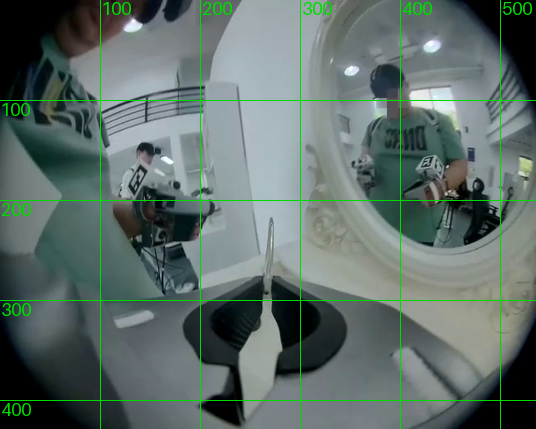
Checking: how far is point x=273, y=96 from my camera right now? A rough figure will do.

The estimated depth of point x=273, y=96 from the camera is 43 cm.

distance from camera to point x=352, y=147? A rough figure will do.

The image puts point x=352, y=147 at a depth of 25 cm.

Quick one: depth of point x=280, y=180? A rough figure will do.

Seen from the camera, point x=280, y=180 lies at a depth of 55 cm.

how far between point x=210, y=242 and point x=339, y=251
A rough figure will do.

The vector from point x=210, y=242 to point x=339, y=251 has a length of 84 cm.

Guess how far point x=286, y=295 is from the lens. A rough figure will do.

Looking through the camera, point x=286, y=295 is about 8 cm away.

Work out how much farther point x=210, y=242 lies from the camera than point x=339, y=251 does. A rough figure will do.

The front-to-back separation from point x=339, y=251 back to point x=210, y=242 is 55 cm.

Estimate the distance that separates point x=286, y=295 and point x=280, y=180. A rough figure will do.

Measured point to point, point x=286, y=295 and point x=280, y=180 are 51 cm apart.

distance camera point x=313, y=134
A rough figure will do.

From where the picture was taken, point x=313, y=134 is about 30 cm away.

